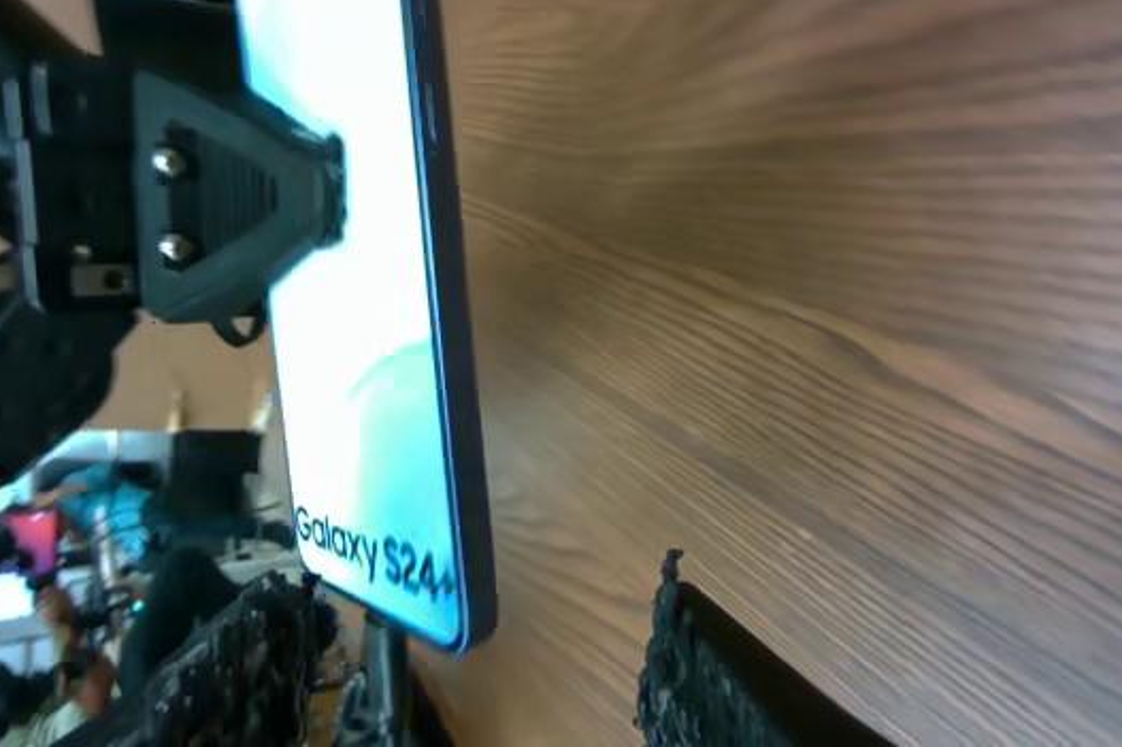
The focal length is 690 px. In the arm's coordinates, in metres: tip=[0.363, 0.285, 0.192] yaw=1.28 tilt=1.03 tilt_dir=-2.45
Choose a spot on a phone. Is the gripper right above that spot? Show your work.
Phone: pixel (341, 37)
Going straight down, the gripper lands at: (1022, 500)
Gap right in the picture: about -0.037 m
Gap up in the picture: about 0.097 m
Picture right, in the arm's axes = (cos(yaw), sin(yaw)) = (cos(1.28), sin(1.28)) = (0.287, 0.958)
Picture up, in the arm's axes = (-sin(yaw), cos(yaw)) = (-0.958, 0.287)
Move = gap right * picture right + gap up * picture up = -0.037 * (0.287, 0.958) + 0.097 * (-0.958, 0.287) = (-0.104, -0.008) m
Target = tip + move = (0.363, 0.285) + (-0.104, -0.008) = (0.259, 0.277) m
Distance to move = sqrt((-0.104)^2 + (-0.008)^2) = 0.104 m
Lined up (within 0.02 m)? 0.104 >= 0.02, so no
